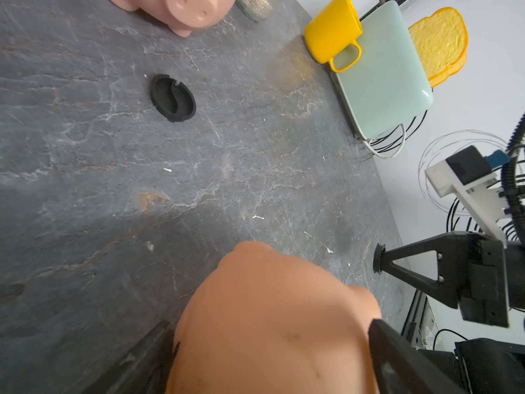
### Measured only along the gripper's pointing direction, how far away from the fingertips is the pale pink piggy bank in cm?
Around 13.5 cm.

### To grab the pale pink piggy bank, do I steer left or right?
Left.

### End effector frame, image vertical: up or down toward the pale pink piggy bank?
Up.

